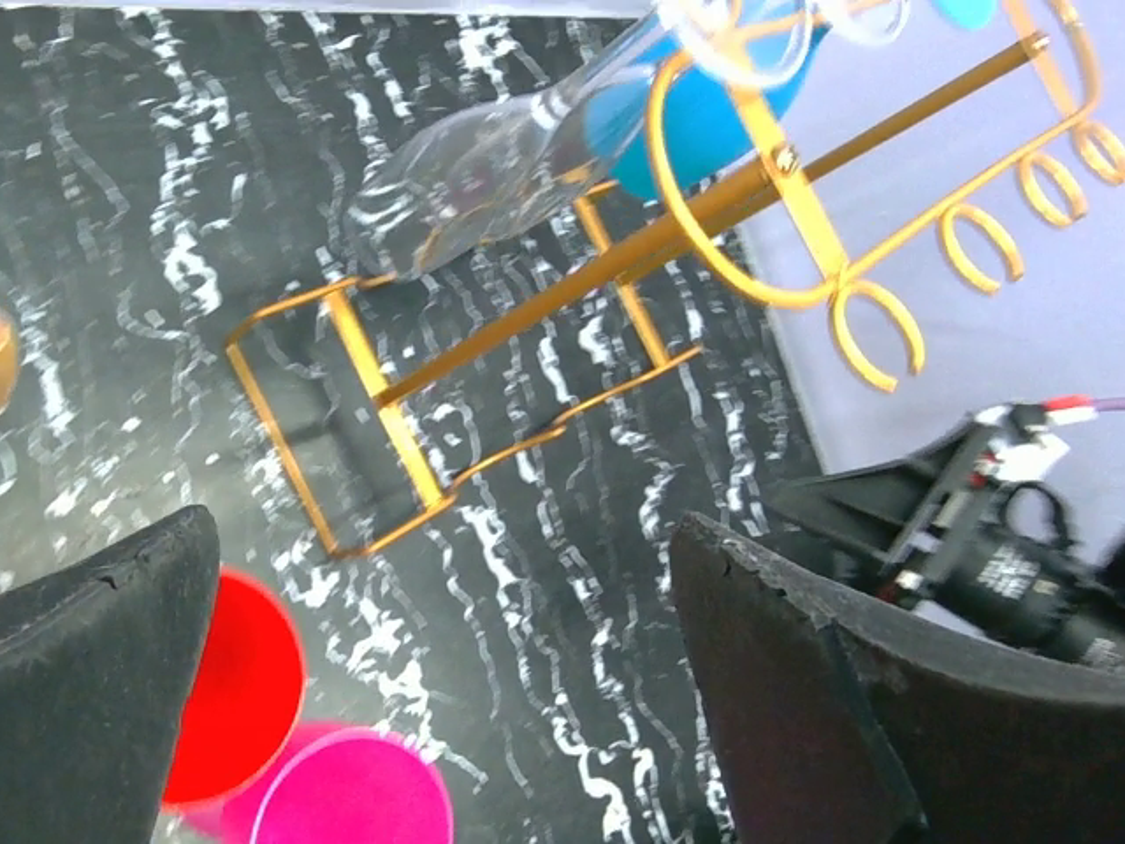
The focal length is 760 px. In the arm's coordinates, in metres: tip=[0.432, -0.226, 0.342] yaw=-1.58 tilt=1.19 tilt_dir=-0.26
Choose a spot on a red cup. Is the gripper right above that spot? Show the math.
Red cup: at (241, 711)
Where the gripper would land: (142, 582)
Offset right in the image ≈ 0.022 m
Offset up in the image ≈ -0.056 m
Image right, in the arm's axes = (cos(yaw), sin(yaw)) = (cos(-1.58), sin(-1.58)) = (-0.009, -1.000)
Image up, in the arm's axes = (-sin(yaw), cos(yaw)) = (1.000, -0.009)
Move = offset right × image right + offset up × image up = 0.022 × (-0.009, -1.000) + (-0.056) × (1.000, -0.009) = (-0.056, -0.021) m
New position = tip + move = (0.432, -0.226) + (-0.056, -0.021) = (0.376, -0.247) m
Length of the move = √((-0.056)² + (-0.021)²) = 0.060 m
Lined up (within 0.02 m)? 0.060 ≥ 0.02, so no
